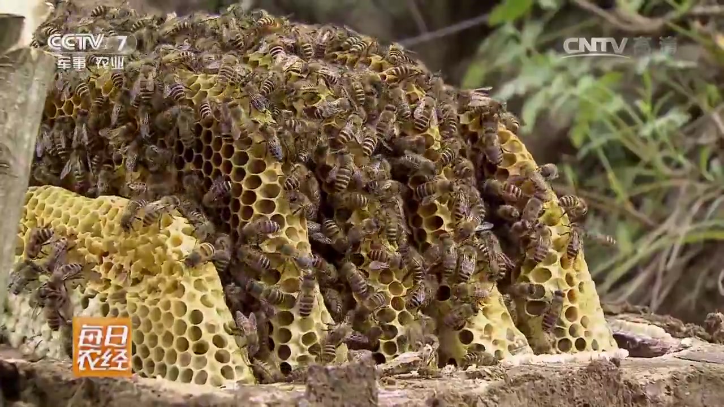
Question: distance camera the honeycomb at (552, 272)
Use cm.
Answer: 34.4 cm.

